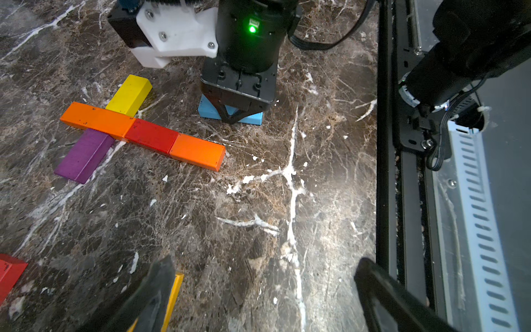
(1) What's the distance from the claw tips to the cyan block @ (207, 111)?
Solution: 20.4 centimetres
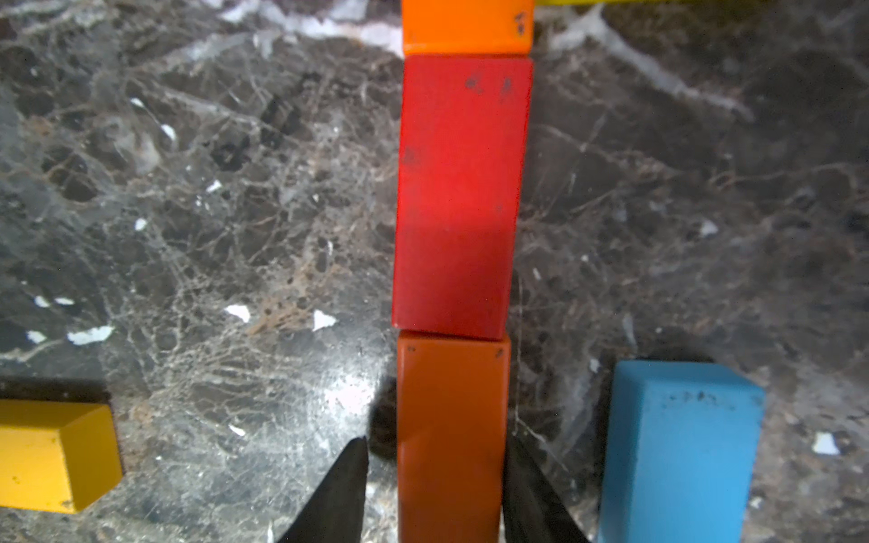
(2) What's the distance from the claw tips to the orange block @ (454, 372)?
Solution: 3.4 centimetres
